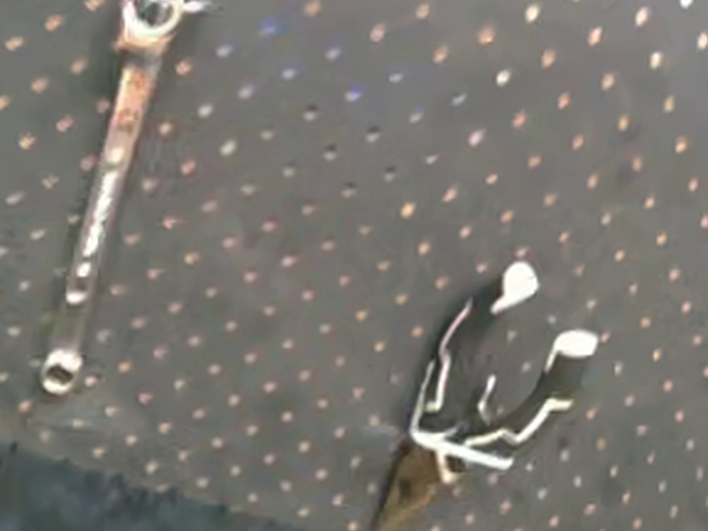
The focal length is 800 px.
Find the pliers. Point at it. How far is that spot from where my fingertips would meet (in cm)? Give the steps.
Where the fingertips would meet: at (326, 465), depth ≈ 9.6 cm
Pliers: at (456, 436), depth ≈ 34.2 cm
Forward = object depth - fingertip depth = 34.2 - 9.6 = 24.6 cm
Right of the fingertips ≈ 5.7 cm
Down from the fingertips ≈ 7.9 cm
Distance = √(forward² + right² + down²) = √(24.6² + 5.7² + 7.9²) = 26.5 cm
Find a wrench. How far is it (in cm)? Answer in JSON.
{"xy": [158, 8], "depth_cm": 28.2}
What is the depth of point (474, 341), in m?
0.340
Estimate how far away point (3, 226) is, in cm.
33.4
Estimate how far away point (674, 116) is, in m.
0.308
